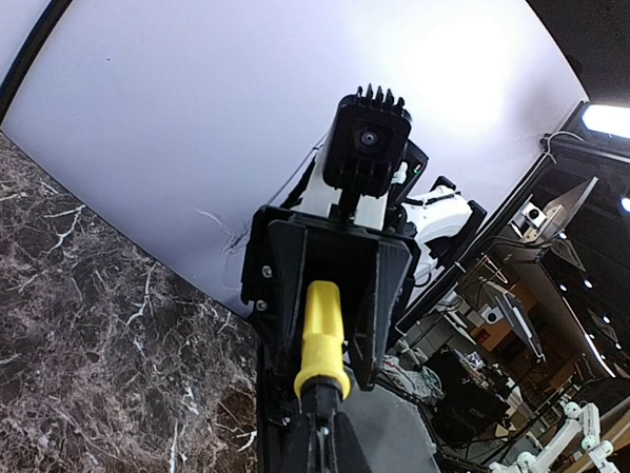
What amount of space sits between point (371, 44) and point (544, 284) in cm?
624.5

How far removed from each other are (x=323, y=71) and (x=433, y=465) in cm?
87.2

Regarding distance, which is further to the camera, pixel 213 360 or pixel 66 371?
pixel 213 360

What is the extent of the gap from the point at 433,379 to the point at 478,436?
80.3 centimetres

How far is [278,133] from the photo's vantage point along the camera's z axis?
645mm

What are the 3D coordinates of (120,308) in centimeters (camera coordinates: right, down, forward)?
(-27.3, 10.1, 45.3)

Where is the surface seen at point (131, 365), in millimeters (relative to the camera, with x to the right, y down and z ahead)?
(-226, 158, 386)

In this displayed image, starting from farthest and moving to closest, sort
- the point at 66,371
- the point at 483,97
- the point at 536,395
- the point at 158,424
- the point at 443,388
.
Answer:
the point at 536,395 > the point at 443,388 > the point at 483,97 > the point at 158,424 > the point at 66,371

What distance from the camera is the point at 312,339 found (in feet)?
0.434

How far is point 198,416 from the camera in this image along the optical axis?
400 mm

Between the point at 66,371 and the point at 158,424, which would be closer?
the point at 66,371

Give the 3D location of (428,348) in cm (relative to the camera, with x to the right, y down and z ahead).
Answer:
(135.1, 133.1, 403.7)

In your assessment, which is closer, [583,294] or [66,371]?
[66,371]

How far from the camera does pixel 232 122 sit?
62.8 centimetres

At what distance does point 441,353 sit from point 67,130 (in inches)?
145.05

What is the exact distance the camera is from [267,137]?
25.41 inches

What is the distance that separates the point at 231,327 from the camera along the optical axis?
24.86 inches

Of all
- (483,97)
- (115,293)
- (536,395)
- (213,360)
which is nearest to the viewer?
(115,293)

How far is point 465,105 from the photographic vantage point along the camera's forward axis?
2.185 feet

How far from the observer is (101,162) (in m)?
0.615

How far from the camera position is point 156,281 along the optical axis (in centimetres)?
56.8

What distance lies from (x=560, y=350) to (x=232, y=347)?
5.501m

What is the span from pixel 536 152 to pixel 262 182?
24.61 inches
